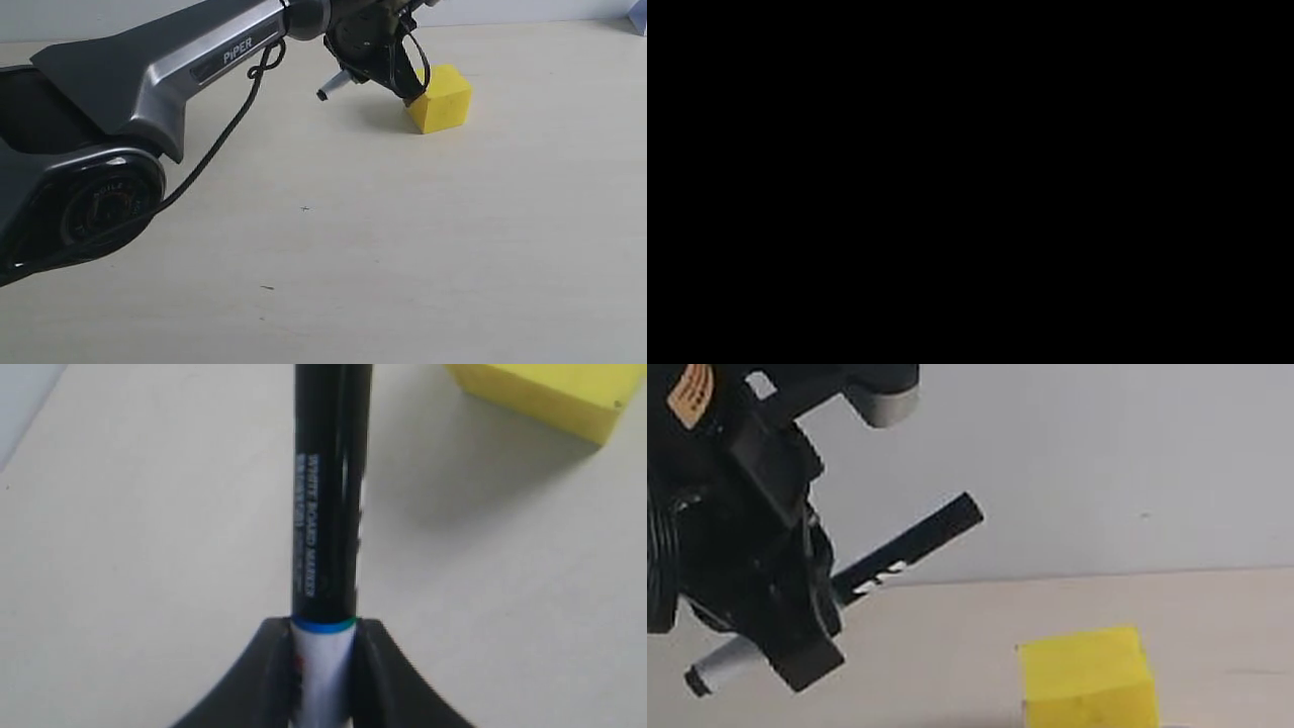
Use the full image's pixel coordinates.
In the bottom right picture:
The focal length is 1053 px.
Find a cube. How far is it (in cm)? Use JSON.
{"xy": [1080, 701], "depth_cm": 43.8}
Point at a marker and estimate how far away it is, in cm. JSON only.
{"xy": [883, 568], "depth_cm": 43.4}
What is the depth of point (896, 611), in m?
0.697
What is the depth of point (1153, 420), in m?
0.684
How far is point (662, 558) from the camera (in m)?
0.357
